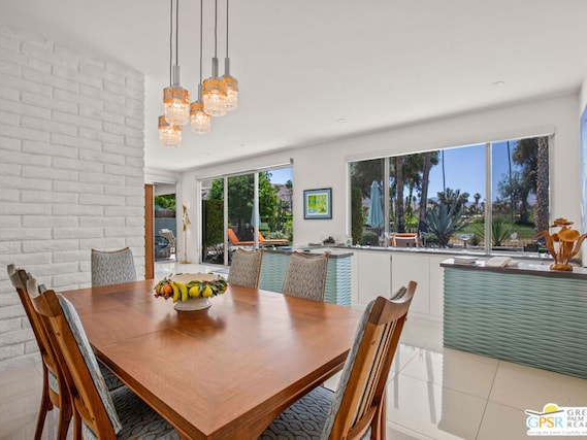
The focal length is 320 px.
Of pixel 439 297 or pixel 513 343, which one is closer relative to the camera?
pixel 513 343

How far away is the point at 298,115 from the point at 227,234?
446 cm

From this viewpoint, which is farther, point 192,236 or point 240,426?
point 192,236

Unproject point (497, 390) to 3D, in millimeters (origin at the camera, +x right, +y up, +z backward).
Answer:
(1491, -1243, -2373)

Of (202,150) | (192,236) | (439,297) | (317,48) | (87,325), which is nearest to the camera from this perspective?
(87,325)

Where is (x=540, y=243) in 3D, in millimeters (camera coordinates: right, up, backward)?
(2978, -286, -3931)

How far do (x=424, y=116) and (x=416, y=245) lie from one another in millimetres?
1828

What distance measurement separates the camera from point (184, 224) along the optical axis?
9020 millimetres

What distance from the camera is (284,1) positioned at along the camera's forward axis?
213 cm

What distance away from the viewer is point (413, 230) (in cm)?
485

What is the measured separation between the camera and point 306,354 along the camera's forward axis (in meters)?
1.23

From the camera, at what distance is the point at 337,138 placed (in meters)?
5.48

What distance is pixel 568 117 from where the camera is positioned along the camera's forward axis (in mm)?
3583

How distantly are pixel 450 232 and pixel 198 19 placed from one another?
4000 mm

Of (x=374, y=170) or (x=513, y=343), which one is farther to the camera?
(x=374, y=170)

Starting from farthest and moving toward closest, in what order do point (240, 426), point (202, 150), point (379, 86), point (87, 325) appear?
point (202, 150), point (379, 86), point (87, 325), point (240, 426)

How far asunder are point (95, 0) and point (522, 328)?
13.4 feet

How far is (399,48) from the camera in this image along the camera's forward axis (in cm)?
270

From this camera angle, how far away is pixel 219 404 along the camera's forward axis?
2.93 ft

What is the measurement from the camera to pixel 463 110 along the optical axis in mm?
4091

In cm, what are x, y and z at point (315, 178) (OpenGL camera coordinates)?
(39, 75, -586)

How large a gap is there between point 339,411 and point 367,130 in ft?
15.1

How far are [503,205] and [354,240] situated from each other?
2175 mm
